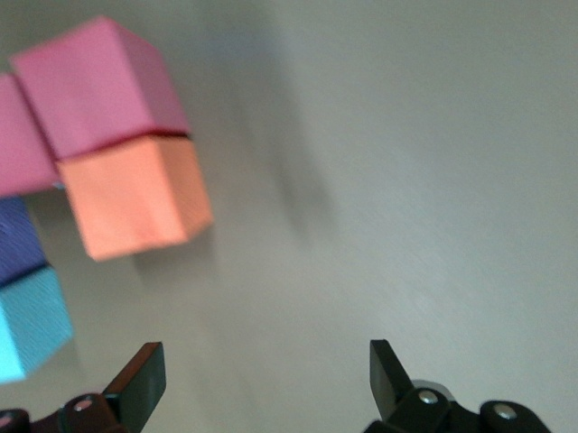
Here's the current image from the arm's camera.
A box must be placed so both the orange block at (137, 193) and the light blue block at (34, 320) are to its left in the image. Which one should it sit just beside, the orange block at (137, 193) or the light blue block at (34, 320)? The orange block.
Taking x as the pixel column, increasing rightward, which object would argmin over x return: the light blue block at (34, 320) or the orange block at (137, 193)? The light blue block.
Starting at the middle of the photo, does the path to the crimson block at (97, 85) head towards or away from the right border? Away from.
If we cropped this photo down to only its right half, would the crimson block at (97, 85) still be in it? No.
